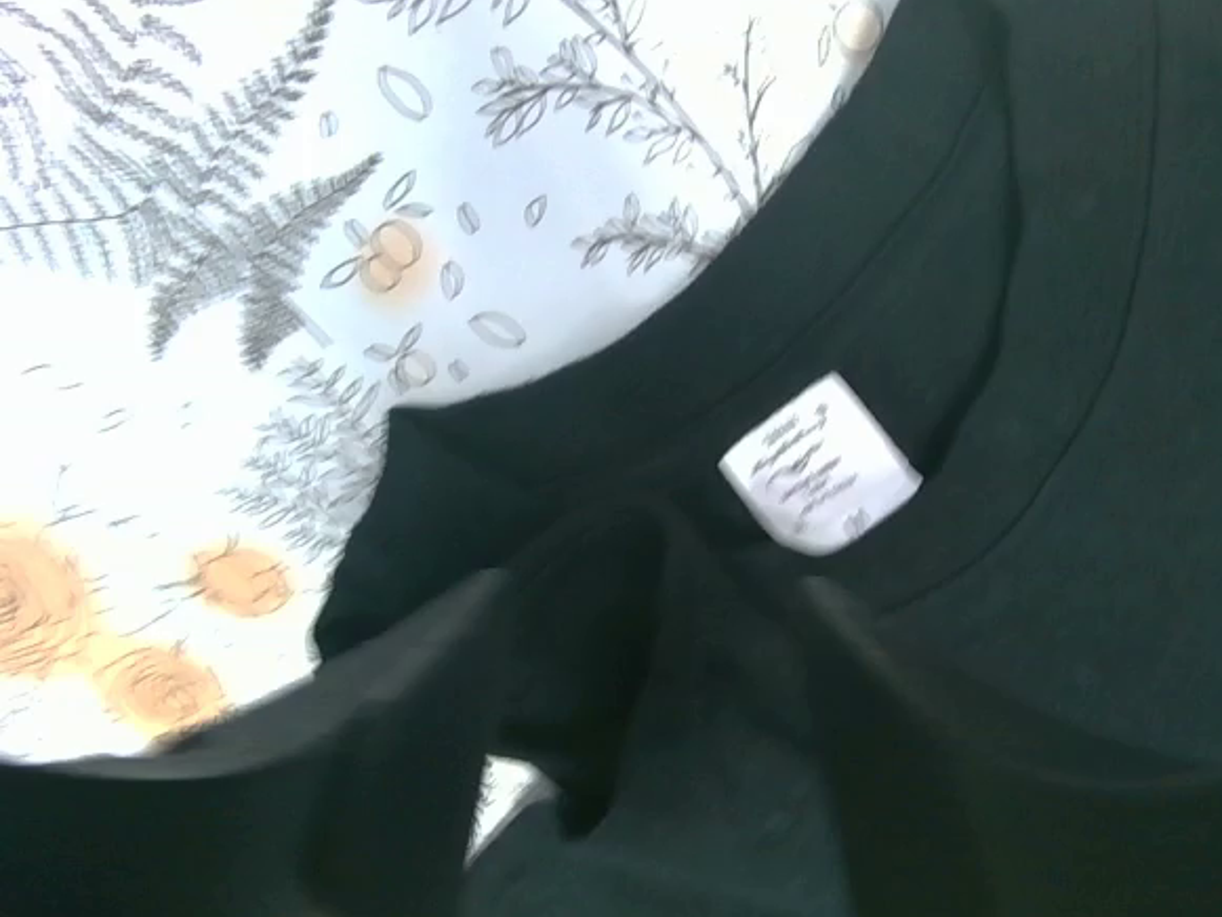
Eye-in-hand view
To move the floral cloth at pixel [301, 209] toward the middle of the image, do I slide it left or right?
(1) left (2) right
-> 2
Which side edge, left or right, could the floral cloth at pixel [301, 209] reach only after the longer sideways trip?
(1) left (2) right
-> 2
